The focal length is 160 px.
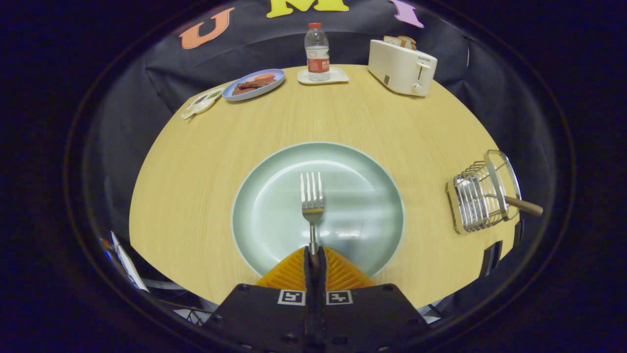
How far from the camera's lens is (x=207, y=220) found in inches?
7.29

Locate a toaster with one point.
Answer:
(401, 66)

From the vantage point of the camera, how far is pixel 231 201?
0.655 feet

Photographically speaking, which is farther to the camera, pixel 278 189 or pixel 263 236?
pixel 278 189

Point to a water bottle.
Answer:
[317,51]

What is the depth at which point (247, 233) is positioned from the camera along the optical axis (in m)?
0.16

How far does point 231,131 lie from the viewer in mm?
273

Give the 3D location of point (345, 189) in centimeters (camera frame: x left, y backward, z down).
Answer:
(-3.4, -19.3, 1.5)

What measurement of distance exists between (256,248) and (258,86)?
0.43 m

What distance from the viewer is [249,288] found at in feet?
0.20

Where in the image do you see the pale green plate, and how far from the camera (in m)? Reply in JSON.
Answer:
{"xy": [264, 220], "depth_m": 0.176}

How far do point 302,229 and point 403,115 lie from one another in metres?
0.32

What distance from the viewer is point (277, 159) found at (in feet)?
0.65

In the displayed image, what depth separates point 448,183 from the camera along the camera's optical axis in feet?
0.60

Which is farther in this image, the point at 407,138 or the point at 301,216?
the point at 407,138

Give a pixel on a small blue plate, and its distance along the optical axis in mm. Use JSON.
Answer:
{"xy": [253, 84], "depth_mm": 333}

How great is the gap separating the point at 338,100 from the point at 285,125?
0.14 meters

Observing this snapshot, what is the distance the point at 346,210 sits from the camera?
182mm

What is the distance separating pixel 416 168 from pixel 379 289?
0.695 feet

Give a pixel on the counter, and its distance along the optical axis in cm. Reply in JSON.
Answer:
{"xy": [196, 162], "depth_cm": 24.2}

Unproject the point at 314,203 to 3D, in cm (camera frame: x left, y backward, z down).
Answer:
(0.4, -17.4, 3.0)

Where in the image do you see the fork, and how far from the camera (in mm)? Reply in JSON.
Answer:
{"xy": [312, 198], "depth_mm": 179}

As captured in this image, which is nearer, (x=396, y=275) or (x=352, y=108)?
(x=396, y=275)
